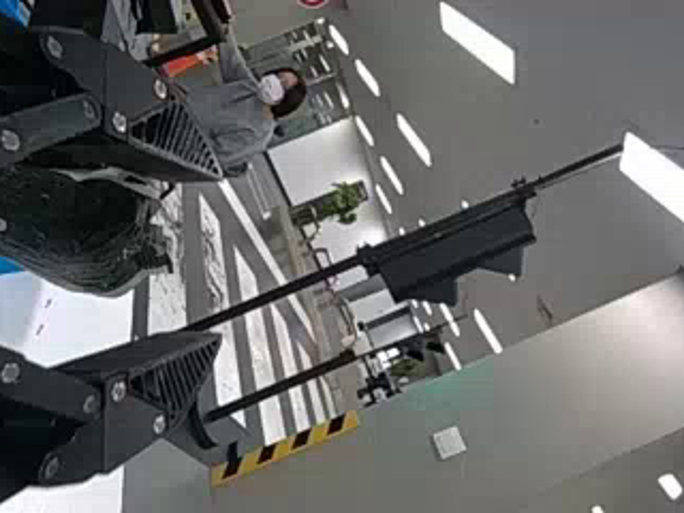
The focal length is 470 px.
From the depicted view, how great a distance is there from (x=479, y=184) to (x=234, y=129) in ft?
11.035

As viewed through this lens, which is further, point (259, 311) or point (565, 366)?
point (259, 311)

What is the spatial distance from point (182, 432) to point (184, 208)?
1.988 metres

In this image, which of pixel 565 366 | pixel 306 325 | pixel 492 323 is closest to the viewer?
pixel 565 366

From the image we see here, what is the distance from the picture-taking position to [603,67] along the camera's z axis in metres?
2.467

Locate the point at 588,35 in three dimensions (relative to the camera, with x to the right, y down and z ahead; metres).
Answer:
(1.389, -1.247, 2.499)

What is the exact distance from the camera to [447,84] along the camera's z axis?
475.9cm

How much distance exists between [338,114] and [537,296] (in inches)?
178.41

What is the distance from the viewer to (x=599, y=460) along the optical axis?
1897 mm

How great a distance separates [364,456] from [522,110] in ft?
9.244

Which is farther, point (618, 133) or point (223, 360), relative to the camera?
point (223, 360)

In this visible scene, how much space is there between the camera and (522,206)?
2.050 m

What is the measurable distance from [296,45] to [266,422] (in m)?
6.457

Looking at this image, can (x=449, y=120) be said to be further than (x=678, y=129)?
Yes

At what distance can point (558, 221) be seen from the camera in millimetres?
3541

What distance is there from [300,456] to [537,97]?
2.860 metres

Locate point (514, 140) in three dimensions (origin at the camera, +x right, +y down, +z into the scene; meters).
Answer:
(1.476, -0.999, 3.871)

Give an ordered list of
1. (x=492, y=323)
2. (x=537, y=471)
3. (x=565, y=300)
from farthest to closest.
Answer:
(x=492, y=323), (x=565, y=300), (x=537, y=471)

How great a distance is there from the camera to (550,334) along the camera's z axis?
7.735 ft

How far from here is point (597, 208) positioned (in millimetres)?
2979

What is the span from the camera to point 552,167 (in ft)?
11.078

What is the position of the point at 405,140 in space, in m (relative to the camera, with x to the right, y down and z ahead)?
(0.963, -1.761, 6.952)

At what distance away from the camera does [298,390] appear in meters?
4.845
